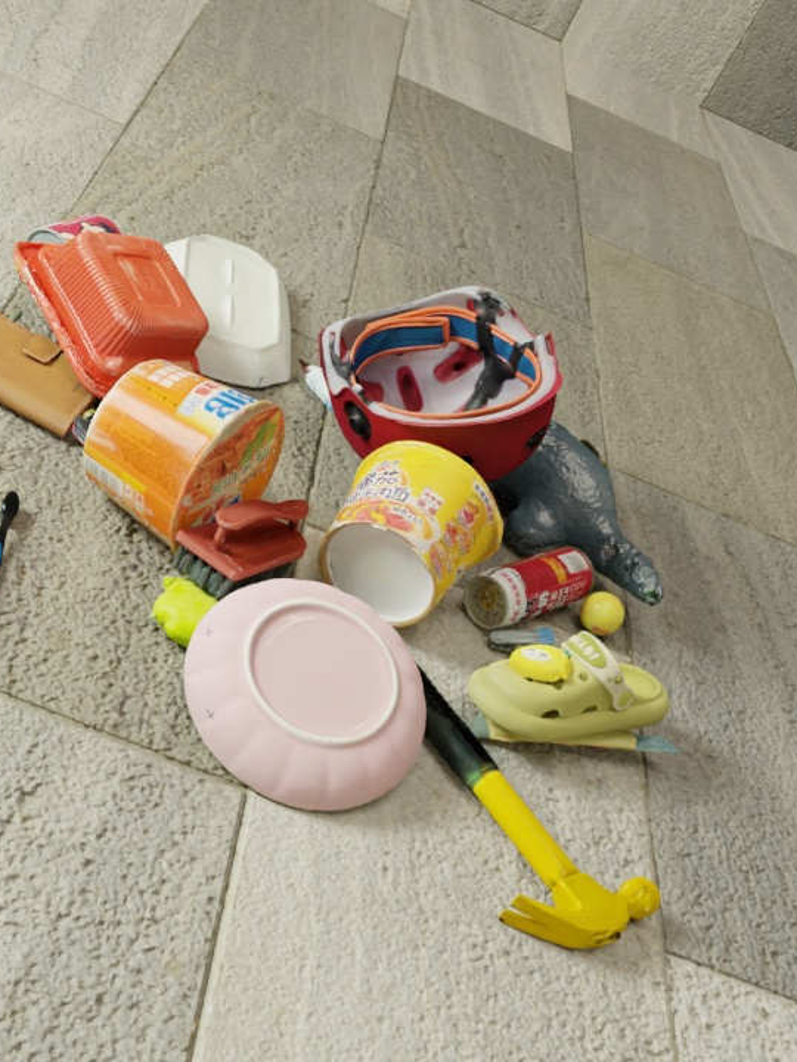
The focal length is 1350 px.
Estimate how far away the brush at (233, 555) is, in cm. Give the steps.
Edges: (175, 558), (307, 513)
Actual size across the line of sight ≈ 11.4 cm
Size in pixels = √((307 - 175)² + (558 - 513)²) = 139 px
Depth = focal length · actual size / size in pixels = 1350 · 11.4 / 139 = 110.7 cm
